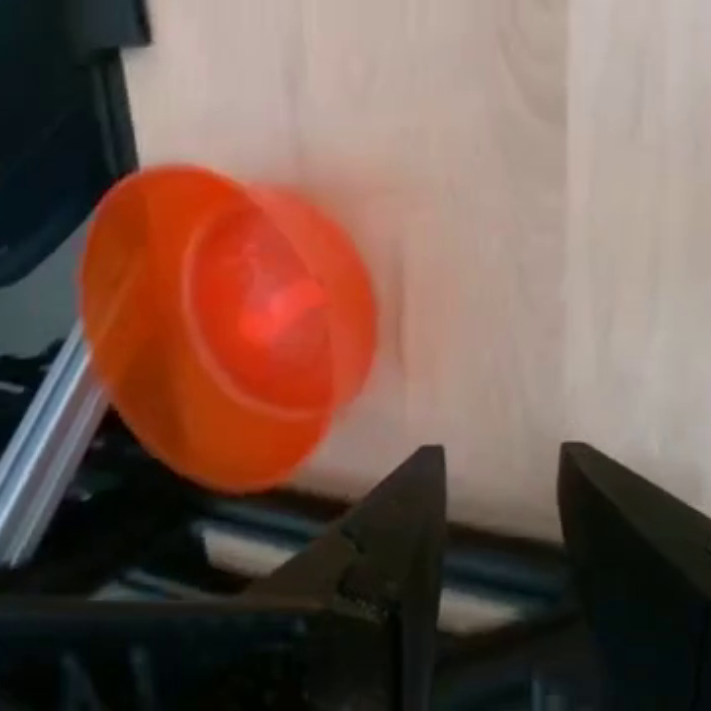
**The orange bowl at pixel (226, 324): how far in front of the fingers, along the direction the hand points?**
18.1 cm forward.

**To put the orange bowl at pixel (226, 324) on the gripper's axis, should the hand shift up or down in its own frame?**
Down.

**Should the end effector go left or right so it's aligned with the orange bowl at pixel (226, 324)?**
left

